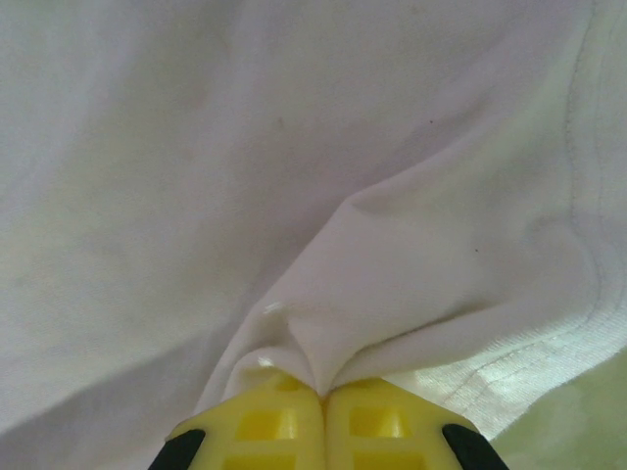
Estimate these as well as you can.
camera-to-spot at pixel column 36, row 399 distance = 11.8 centimetres
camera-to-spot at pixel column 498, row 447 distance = 11.1 centimetres
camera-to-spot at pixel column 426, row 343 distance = 8.8 centimetres
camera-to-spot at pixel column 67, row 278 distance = 10.6 centimetres
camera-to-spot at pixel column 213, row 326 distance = 10.8 centimetres
